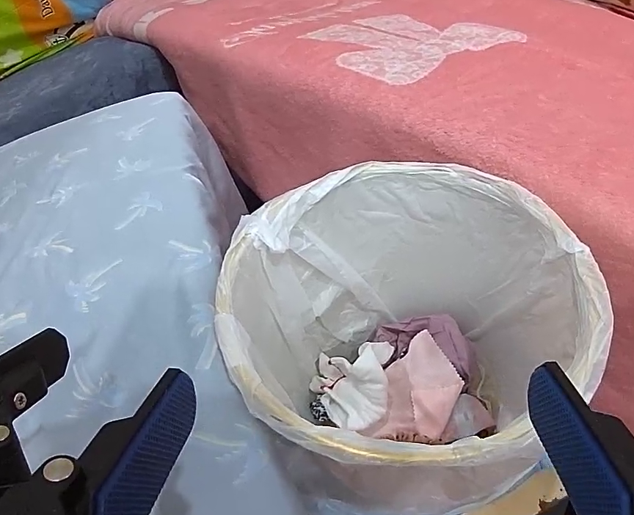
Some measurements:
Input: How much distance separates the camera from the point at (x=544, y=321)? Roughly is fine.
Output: That's 32 cm.
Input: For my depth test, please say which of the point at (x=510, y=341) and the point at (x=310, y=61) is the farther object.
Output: The point at (x=310, y=61), it's more distant.
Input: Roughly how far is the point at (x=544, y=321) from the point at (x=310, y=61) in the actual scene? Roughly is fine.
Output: They're about 37 cm apart.
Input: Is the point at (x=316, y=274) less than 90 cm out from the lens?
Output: yes
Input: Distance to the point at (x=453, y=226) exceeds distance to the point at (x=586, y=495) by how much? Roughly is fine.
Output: Roughly 31 cm farther from the camera.
